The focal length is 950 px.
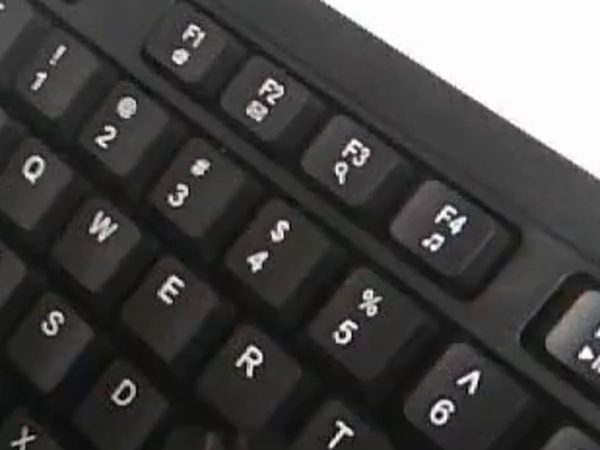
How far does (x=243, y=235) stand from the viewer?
0.161 metres

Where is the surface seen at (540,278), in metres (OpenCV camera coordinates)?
(0.036, 0.008, 0.149)

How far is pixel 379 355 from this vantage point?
0.493ft

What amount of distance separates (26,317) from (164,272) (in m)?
0.029

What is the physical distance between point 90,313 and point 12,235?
2.4 cm

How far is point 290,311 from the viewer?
157 mm

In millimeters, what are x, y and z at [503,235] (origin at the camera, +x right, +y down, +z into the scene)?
(31, 2, 152)

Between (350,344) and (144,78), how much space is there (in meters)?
0.065

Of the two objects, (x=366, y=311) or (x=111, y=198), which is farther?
(x=111, y=198)

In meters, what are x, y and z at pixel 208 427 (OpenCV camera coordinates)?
(-0.015, 0.034, 0.157)

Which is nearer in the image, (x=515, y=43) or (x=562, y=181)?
(x=562, y=181)

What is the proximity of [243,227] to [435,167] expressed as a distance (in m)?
0.033

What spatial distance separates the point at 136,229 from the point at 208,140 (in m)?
0.020

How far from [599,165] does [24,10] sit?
0.110 metres

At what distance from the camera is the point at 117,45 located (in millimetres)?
182

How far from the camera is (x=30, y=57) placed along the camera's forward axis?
18.4cm

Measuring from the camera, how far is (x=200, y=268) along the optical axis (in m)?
0.166

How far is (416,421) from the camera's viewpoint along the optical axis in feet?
0.480

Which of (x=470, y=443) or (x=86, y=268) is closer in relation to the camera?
(x=470, y=443)

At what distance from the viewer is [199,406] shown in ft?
0.519

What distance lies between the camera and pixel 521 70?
0.173 metres
